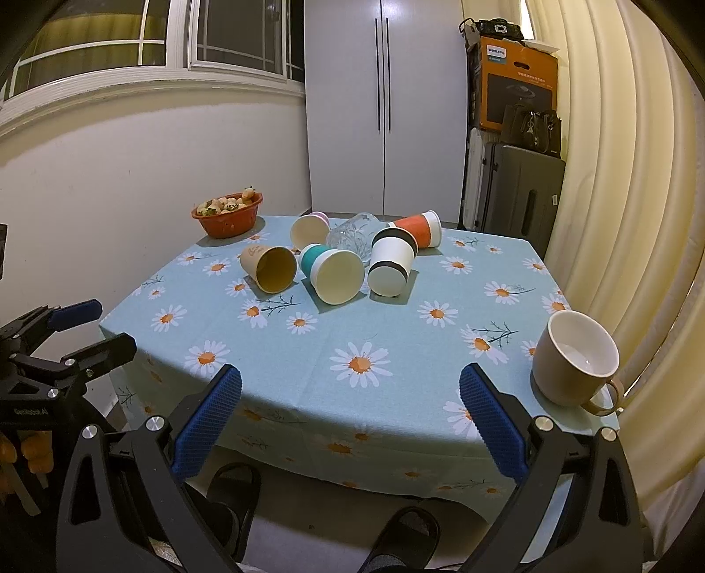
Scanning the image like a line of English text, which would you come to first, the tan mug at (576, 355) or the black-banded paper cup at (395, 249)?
the black-banded paper cup
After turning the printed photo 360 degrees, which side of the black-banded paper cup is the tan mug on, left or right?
right
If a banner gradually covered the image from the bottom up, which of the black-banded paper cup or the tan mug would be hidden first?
the tan mug
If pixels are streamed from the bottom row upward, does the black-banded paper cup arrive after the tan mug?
yes
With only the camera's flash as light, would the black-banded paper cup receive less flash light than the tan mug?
yes
